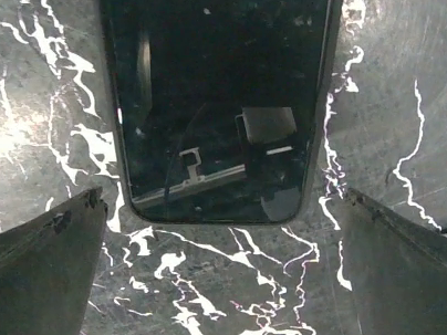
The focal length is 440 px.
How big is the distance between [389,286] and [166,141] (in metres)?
0.090

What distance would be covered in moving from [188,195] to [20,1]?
91 millimetres

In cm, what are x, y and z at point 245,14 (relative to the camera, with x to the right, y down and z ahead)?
(0.7, -4.8, 13.4)

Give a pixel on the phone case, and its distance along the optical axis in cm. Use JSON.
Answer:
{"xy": [219, 35], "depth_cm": 13.8}

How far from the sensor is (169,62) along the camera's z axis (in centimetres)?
14.3

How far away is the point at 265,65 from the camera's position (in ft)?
0.473

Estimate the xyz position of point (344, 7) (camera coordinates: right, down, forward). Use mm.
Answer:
(40, -52, 139)

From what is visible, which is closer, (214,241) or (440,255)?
(440,255)

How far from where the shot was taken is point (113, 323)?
9.84 inches

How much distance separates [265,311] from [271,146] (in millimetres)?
117

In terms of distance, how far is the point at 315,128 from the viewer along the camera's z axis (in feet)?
0.530

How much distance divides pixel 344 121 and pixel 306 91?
0.082 feet

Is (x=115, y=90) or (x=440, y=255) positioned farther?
(x=115, y=90)

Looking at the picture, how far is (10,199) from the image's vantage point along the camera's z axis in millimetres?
193

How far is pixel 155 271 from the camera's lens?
222 mm

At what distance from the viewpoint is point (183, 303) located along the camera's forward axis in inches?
9.36

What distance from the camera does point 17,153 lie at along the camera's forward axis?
0.581 ft

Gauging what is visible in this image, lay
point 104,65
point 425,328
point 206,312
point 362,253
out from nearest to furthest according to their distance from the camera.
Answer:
point 425,328 → point 362,253 → point 104,65 → point 206,312
